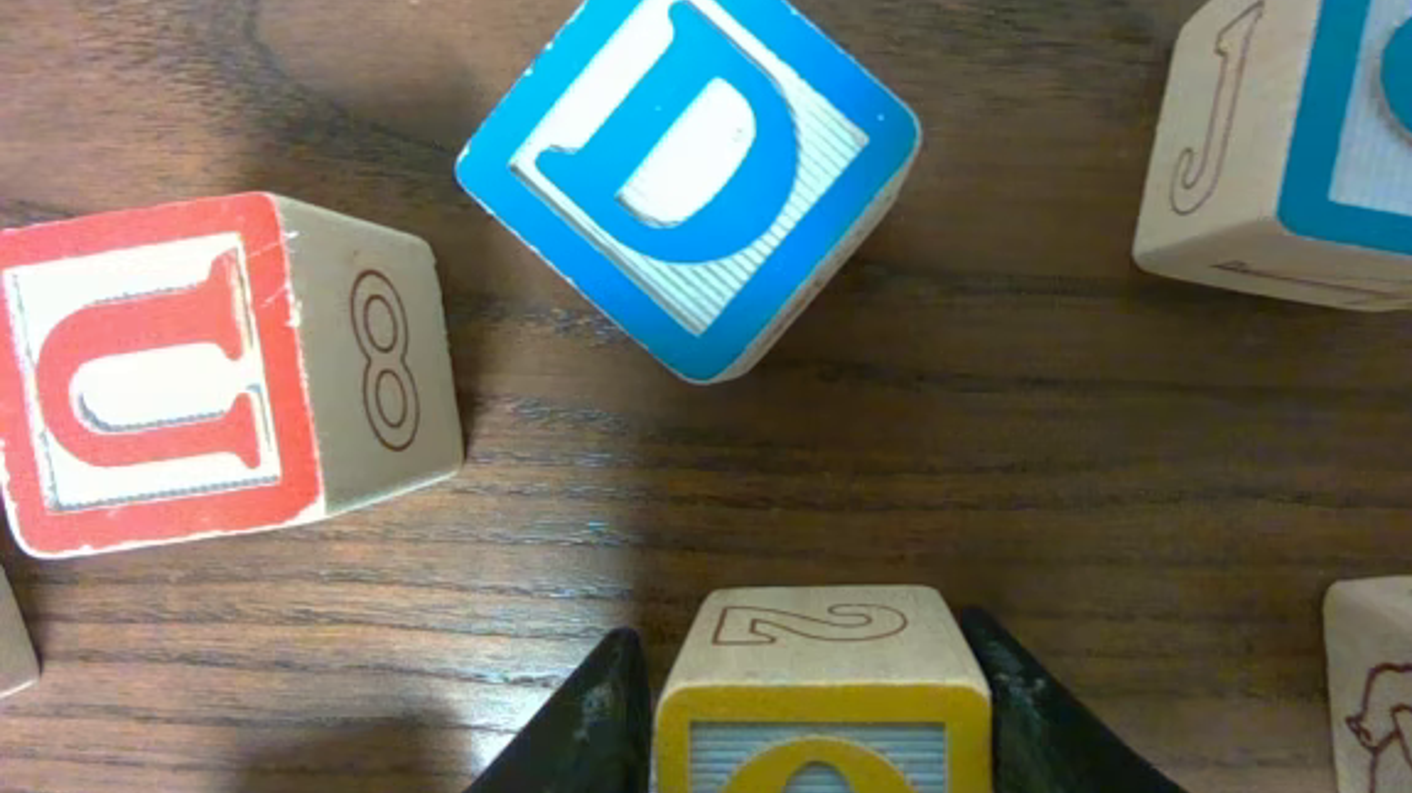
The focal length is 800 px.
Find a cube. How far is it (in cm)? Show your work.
Location: (227, 374)
Opposite edges: (194, 203), (242, 531)
Size in the image = sqrt((242 - 194)^2 + (531 - 203)^2) = 331 px
Physical size: about 3.0 cm
Depth = focal length * physical size / size in the image = 800 * 3.0 / 331 = 7.3 cm
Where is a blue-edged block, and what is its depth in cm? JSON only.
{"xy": [1361, 177], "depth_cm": 6.6}
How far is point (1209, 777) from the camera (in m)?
0.10
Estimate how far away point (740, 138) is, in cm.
6.8
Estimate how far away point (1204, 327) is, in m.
0.10
